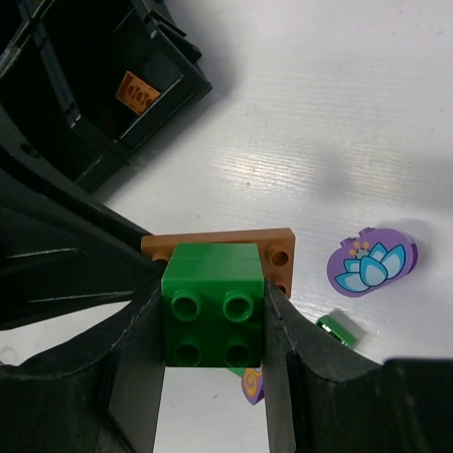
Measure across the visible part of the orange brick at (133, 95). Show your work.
Physical size: about 3.3 cm
Edge pixels: (125, 106), (144, 82)
Size in pixels = sqrt((144 - 125)^2 + (106 - 82)^2) = 31 px
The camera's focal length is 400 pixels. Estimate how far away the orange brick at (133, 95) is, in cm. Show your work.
Depth = focal length * physical size / size in pixels = 400 * 3.3 / 31 = 42.6 cm
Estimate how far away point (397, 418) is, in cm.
3.4
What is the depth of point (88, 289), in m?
0.162
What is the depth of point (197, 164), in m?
0.400
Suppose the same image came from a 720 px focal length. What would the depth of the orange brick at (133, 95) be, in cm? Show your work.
Depth = focal length * physical size / size in pixels = 720 * 3.3 / 31 = 76.6 cm
